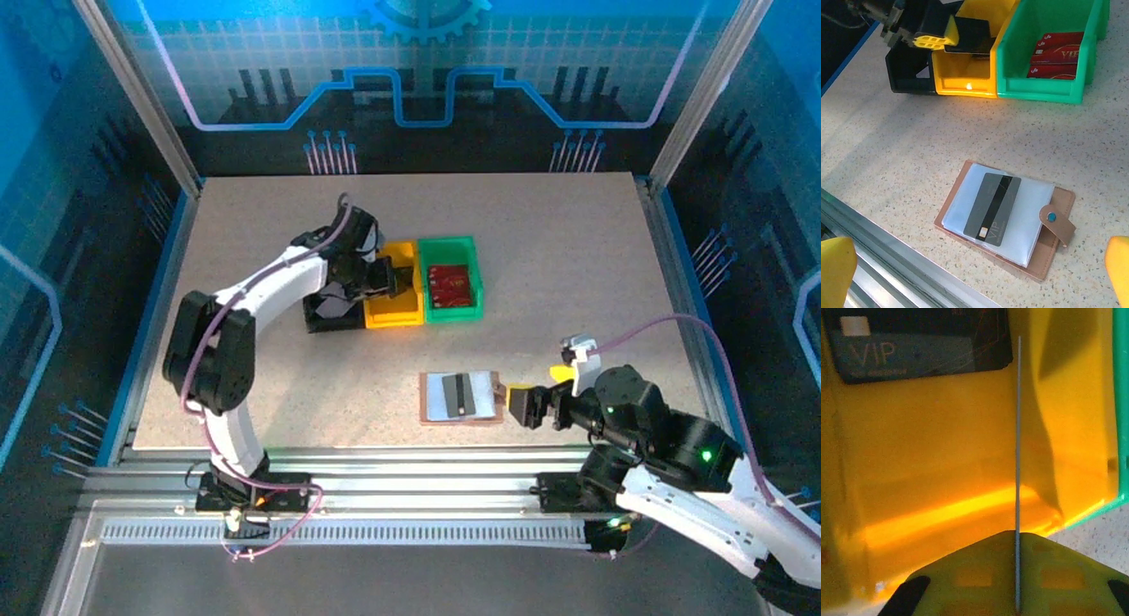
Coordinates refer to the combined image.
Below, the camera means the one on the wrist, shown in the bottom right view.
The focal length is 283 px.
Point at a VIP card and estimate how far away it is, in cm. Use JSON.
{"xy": [913, 340], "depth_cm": 14.3}
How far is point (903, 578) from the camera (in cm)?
12.4
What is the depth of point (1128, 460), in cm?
12.8
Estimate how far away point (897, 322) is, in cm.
13.8
